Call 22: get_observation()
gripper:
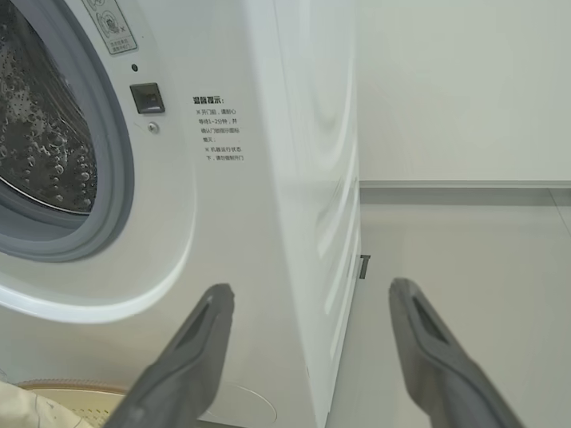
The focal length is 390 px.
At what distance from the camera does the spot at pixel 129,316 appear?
43.3 centimeters
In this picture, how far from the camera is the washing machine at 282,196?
30.7 centimeters
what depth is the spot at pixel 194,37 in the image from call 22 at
25.2 centimeters
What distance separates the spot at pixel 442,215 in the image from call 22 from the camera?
92.7 centimeters
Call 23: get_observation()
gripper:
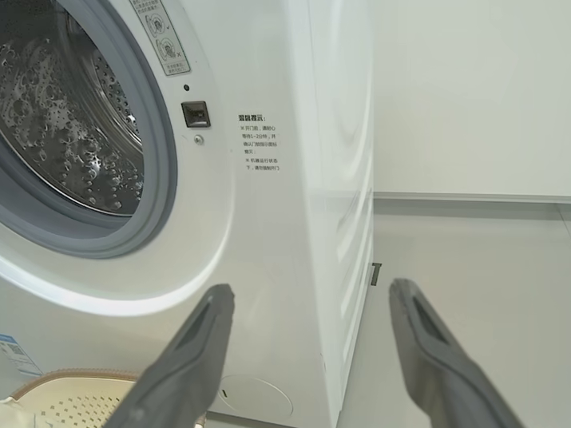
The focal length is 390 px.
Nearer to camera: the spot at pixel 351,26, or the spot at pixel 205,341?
the spot at pixel 205,341
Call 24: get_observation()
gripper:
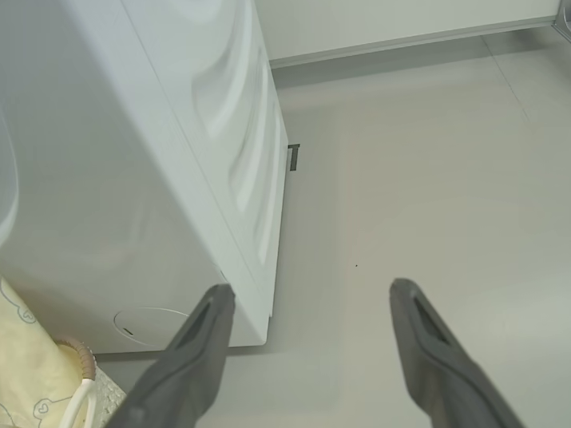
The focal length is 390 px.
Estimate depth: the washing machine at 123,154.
26.4 centimeters
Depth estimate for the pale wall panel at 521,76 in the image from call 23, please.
79.1 centimeters
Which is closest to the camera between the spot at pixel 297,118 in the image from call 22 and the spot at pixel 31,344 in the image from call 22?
the spot at pixel 297,118 in the image from call 22
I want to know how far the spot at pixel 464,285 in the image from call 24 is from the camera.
49.4 centimeters
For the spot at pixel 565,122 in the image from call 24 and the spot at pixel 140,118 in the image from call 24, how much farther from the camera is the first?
40.8 centimeters
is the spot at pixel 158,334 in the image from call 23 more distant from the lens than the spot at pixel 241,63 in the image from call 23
yes
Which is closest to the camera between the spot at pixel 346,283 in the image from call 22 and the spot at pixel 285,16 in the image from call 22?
the spot at pixel 285,16 in the image from call 22
